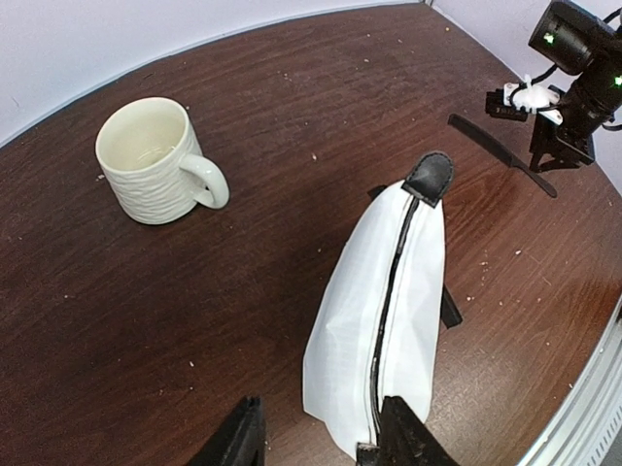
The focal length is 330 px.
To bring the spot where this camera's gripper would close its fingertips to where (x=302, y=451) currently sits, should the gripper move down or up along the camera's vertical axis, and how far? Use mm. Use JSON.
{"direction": "down", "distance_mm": 127}

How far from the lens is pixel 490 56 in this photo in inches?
21.39

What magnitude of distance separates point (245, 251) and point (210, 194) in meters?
0.07

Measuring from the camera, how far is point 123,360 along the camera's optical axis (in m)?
0.25

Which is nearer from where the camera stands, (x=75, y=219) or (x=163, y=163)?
(x=163, y=163)

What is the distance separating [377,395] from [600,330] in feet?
1.23

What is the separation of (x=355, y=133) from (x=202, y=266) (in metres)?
0.24

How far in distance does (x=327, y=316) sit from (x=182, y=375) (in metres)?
0.15

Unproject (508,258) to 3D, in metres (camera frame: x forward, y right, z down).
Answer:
(0.348, 0.226, 0.019)

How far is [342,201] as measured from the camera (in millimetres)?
344

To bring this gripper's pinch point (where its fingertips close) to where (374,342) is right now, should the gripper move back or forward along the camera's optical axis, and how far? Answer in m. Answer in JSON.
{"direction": "forward", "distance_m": 0.113}

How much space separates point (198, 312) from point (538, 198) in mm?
459

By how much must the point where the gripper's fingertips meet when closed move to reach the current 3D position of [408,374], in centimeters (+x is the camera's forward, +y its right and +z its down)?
(11.7, 6.1, 3.9)

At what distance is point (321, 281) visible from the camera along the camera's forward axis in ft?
1.01

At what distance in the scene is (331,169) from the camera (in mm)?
359

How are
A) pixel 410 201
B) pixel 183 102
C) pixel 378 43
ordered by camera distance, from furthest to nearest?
pixel 378 43 > pixel 183 102 > pixel 410 201

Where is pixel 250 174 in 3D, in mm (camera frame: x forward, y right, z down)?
(343, -75, -74)

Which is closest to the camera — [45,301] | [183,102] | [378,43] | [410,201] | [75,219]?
[410,201]

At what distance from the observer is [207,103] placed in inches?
14.90

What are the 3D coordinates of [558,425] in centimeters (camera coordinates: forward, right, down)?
(27.1, 27.9, 21.4)

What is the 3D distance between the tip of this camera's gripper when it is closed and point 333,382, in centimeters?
9.8

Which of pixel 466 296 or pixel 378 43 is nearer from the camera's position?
pixel 466 296

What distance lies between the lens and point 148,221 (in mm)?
295

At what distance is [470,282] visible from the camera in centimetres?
32.8

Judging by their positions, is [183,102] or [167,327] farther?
[183,102]

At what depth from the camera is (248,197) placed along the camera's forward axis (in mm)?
331

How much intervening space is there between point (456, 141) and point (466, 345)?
0.27 meters
